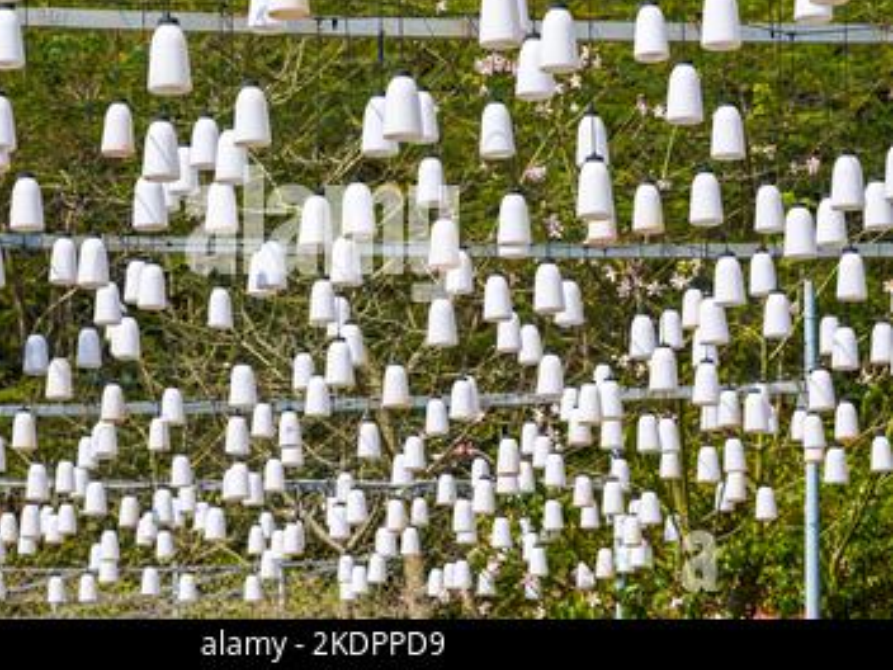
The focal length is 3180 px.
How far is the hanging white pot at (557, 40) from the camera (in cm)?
1065.6
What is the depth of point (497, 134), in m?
12.211
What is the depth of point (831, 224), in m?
13.898
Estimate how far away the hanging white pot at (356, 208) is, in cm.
1227.3
